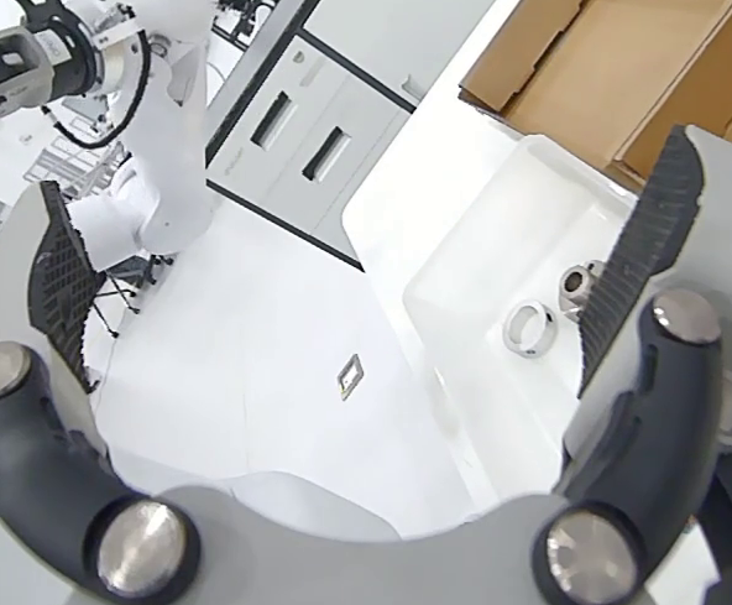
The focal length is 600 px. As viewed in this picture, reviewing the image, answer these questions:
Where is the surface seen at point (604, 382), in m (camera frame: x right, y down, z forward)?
(0.031, 0.011, 0.084)

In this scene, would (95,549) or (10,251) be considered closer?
(95,549)

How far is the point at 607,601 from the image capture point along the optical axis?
59 mm

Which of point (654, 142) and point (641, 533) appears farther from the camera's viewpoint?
point (654, 142)

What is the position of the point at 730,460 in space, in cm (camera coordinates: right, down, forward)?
(5.0, 2.2, 8.6)

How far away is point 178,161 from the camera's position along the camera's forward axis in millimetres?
578

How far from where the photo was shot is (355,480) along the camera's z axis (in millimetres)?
1998

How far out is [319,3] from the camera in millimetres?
1025

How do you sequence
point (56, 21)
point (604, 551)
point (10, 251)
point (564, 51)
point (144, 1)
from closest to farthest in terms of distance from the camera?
point (604, 551), point (10, 251), point (56, 21), point (144, 1), point (564, 51)

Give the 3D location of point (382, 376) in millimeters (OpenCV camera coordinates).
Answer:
(33, 247, 2085)

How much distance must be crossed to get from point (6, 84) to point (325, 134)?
0.850 metres

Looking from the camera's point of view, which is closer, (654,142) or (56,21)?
(56,21)

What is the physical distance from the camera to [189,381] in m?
3.639

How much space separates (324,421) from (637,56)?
75.45 inches

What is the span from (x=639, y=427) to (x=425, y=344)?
1.497 feet

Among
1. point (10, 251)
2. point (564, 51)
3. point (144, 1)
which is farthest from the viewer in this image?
point (564, 51)

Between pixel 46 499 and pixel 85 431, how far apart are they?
0.52 inches

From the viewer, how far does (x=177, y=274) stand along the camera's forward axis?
4806 millimetres

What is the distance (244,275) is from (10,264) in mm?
3749

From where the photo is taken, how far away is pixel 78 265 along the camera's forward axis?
0.356 ft

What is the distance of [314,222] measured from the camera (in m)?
1.313

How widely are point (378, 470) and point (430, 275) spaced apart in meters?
1.452

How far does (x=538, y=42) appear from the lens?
0.690m
